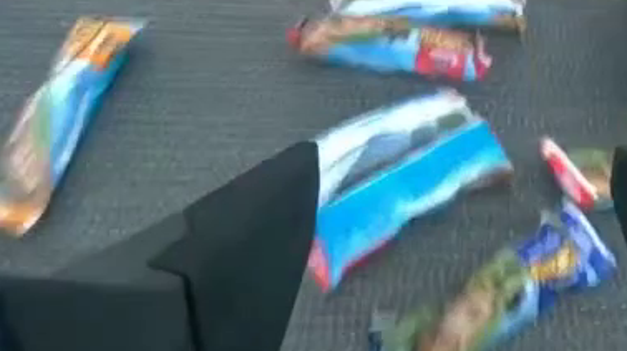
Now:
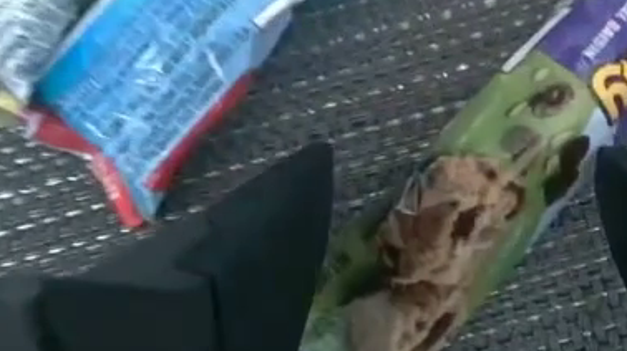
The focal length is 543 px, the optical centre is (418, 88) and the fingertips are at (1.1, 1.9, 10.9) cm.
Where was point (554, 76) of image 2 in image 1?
[516, 264]
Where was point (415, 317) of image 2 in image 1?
[444, 346]
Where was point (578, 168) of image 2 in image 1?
[520, 303]
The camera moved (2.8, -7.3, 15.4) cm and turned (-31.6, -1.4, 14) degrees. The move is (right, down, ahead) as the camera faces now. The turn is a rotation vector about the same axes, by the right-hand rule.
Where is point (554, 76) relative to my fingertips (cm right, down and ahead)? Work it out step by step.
Same point in image 1: (516, 264)
Lens distortion: small
Without the rotation = (516, 264) rotated by (31.6, 1.4, -14) degrees = (531, -72)
Shift in y = -72 - 76 = -148 px
Pixels from centre = -72 - 88 = -160 px
Depth = (focal length * move down - pixels from centre * move ahead) / shift = (543 * (-7.3) - (-160) * 15.4) / (-148) = (-3963.9 - (-2464)) / (-148) = -1499.9 / (-148) = 10.1 cm
Right of the camera = (x - centre x) * depth / focal length = (554 - 418) * 10.1 / 543 = 2.5 cm
Down from the camera = (y - centre y) * depth / focal length = (76 - 88) * 10.1 / 543 = -0.2 cm
From the fingertips = (right, down, depth) - fingertips = (2.5, -0.2, 10.1) - (1.1, 1.9, 10.9) = (1.4, -2.1, -0.8) cm
Between the fingers? no
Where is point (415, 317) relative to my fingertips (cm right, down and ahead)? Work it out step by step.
Same point in image 1: (444, 346)
Lens distortion: small
Without the rotation = (444, 346) rotated by (31.6, 1.4, -14) degrees = (476, 18)
Shift in y = 18 - 317 = -299 px
Pixels from centre = 18 - 88 = -70 px
Depth = (focal length * move down - pixels from centre * move ahead) / shift = (543 * (-7.3) - (-70) * 15.4) / (-299) = (-3963.9 - (-1078)) / (-299) = -2885.9 / (-299) = 9.7 cm
Right of the camera = (x - centre x) * depth / focal length = (415 - 418) * 9.7 / 543 = -0.1 cm
Down from the camera = (y - centre y) * depth / focal length = (317 - 88) * 9.7 / 543 = 4.1 cm
From the fingertips = (right, down, depth) - fingertips = (-0.1, 4.1, 9.7) - (1.1, 1.9, 10.9) = (-1.2, 2.2, -1.2) cm
Between the fingers? maybe
